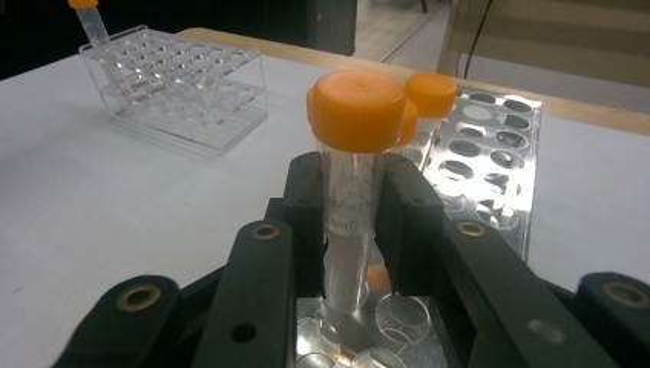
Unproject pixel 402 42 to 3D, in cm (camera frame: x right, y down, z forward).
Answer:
(59.2, -108.0, 250.6)

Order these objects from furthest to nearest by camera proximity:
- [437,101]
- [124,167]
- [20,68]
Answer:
[20,68]
[124,167]
[437,101]

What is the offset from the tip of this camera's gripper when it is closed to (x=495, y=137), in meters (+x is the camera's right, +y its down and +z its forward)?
(0.097, -0.038, 0.092)

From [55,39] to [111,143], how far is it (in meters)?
0.60

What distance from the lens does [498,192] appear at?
0.17 metres

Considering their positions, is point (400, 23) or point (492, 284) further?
point (400, 23)

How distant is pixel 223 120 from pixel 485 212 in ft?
0.77

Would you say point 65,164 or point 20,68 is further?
point 20,68

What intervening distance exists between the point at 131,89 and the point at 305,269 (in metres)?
0.32

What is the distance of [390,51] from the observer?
2360 millimetres

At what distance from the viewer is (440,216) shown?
79 mm

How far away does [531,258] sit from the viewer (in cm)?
22.7

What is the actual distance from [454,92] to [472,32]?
4.774 ft

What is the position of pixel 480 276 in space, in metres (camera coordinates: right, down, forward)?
(0.029, 0.017, 0.060)

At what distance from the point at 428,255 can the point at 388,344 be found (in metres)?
0.05

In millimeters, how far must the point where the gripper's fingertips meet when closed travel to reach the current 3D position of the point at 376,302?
39

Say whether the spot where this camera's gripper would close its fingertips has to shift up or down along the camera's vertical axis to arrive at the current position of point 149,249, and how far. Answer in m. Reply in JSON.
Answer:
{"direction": "down", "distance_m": 0.037}

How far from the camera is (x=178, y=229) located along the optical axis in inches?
9.67

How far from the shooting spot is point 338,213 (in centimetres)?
8.9

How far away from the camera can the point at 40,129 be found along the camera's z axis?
0.34 metres

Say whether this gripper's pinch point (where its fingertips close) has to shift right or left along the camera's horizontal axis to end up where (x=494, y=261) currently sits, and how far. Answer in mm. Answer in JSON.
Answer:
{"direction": "right", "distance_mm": 24}

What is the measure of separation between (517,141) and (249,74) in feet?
1.11

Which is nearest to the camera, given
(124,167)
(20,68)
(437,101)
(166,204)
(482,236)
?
(482,236)

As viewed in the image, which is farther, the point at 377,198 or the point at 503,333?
the point at 377,198

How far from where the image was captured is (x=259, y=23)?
1379 mm

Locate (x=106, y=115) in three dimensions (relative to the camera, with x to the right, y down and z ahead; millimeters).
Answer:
(-239, -76, 363)

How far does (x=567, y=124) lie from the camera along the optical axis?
352 mm
